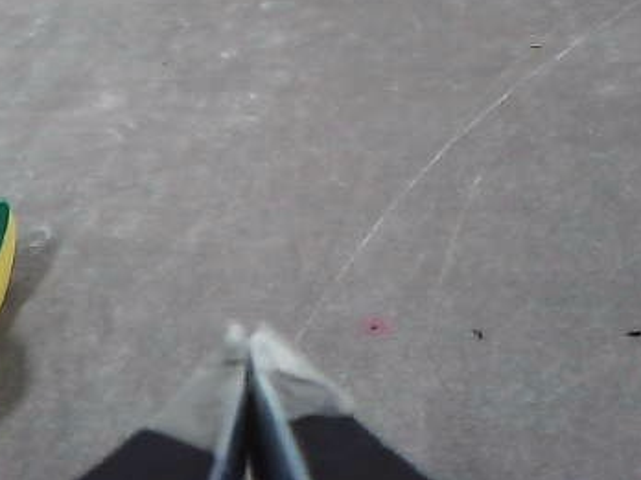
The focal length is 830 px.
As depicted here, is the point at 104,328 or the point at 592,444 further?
the point at 104,328

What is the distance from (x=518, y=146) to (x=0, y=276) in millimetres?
245

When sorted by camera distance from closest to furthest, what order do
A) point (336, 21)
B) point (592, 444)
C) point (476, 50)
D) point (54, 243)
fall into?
point (592, 444), point (54, 243), point (476, 50), point (336, 21)

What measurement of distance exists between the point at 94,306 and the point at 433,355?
133mm

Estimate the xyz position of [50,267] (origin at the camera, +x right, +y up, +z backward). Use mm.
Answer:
(-116, -12, -350)

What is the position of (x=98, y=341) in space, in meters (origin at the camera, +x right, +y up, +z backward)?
(-0.084, -0.039, -0.312)

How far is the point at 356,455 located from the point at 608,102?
38.7 cm

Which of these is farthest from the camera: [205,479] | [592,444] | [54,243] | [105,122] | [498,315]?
[105,122]

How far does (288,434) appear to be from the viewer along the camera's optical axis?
0.316 feet

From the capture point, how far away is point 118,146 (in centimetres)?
43.0

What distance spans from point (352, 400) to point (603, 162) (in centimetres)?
18.3

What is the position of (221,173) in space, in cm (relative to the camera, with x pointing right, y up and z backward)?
(-4.8, 3.2, -40.2)

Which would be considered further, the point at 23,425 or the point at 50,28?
the point at 50,28

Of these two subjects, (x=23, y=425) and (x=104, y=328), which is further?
(x=104, y=328)

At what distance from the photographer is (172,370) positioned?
11.74 inches

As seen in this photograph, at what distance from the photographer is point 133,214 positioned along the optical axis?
378 mm

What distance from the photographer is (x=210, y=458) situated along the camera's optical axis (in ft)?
0.295

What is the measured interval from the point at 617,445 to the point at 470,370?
0.051m

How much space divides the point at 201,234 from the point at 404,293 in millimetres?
95

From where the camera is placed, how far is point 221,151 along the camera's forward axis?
0.421m

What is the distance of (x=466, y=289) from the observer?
1.072ft

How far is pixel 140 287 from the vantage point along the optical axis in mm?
336

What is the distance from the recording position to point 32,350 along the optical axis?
309 millimetres
